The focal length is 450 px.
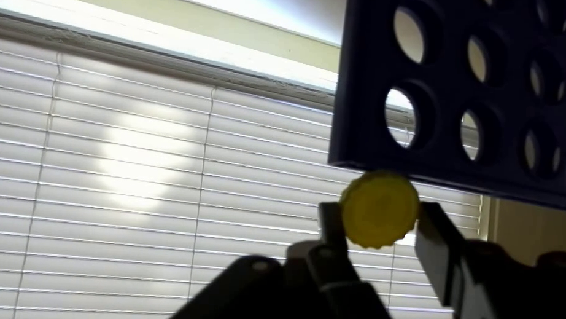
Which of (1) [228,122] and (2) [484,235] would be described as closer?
(1) [228,122]

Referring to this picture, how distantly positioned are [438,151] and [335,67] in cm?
59.0

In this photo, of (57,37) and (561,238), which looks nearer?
(57,37)

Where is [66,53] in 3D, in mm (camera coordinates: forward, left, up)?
(569, 265, 130)

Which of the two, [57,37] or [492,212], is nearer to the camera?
[57,37]

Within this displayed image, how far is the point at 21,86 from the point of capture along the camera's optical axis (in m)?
0.549

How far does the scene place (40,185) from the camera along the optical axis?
1.795ft

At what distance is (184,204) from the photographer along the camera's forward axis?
0.608 metres

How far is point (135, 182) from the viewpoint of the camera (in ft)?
1.924

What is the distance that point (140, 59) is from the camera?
598mm

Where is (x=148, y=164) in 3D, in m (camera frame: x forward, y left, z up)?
(0.595, 0.174, -0.007)

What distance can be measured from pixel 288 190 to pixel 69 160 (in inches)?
11.52

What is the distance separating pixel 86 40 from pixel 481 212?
671 mm

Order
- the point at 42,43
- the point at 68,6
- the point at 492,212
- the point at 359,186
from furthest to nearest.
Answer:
1. the point at 492,212
2. the point at 68,6
3. the point at 42,43
4. the point at 359,186

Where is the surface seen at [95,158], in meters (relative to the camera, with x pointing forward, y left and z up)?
(0.572, 0.233, 0.001)

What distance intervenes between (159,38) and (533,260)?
2.339 feet

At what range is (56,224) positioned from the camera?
550 mm

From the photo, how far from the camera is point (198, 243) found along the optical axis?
2.005 feet

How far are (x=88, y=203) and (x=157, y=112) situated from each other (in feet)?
0.469

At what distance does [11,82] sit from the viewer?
0.546 m

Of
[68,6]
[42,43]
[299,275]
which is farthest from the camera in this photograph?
[68,6]

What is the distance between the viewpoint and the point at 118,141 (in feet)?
1.915

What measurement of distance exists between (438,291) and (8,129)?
550 mm
